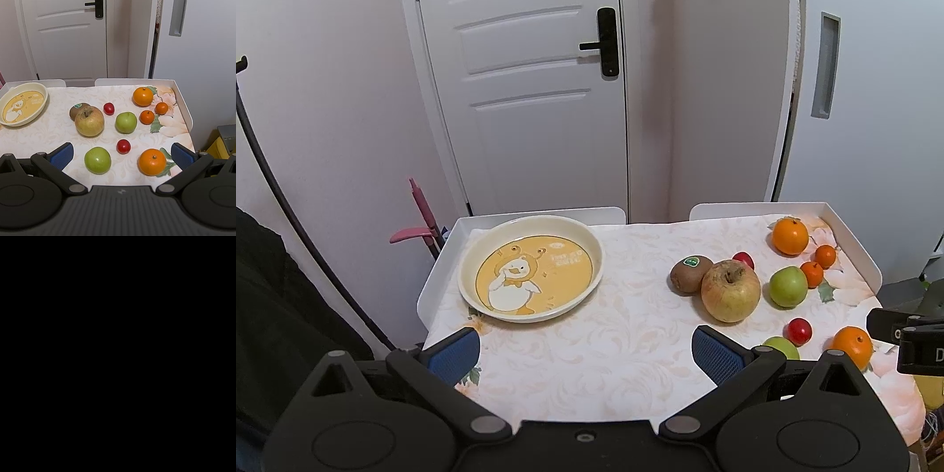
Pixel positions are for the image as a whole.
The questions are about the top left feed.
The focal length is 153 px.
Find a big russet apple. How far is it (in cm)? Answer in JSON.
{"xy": [89, 121], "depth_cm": 33.4}
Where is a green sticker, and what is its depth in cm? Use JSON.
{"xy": [77, 105], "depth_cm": 39.7}
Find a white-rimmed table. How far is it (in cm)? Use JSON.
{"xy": [184, 107], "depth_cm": 41.0}
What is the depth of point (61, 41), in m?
1.203
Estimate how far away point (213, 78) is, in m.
0.588
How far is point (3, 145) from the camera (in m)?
0.326
